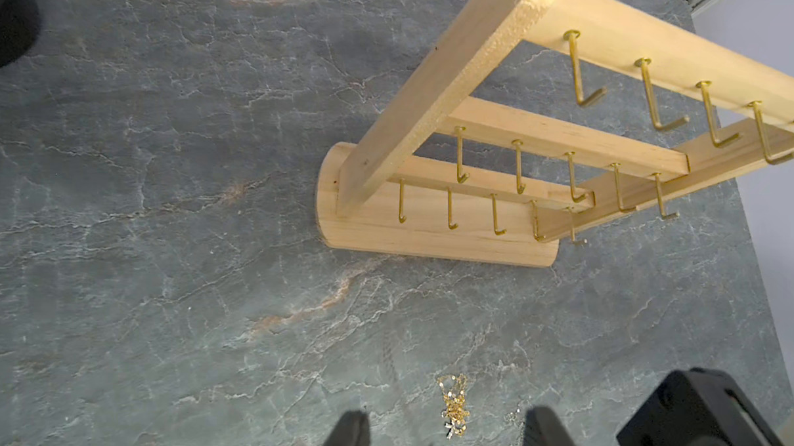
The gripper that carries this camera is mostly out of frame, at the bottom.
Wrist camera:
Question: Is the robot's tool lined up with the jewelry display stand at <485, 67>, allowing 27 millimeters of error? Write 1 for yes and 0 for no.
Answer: 0

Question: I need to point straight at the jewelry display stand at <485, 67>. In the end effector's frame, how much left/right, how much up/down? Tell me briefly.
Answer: Go 2.0 centimeters right and 4.4 centimeters up.

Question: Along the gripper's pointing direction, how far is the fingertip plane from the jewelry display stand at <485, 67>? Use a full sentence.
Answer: Moving straight along its axis, the tool tip reaches the level of the jewelry display stand at <485, 67> after 12.6 centimeters.

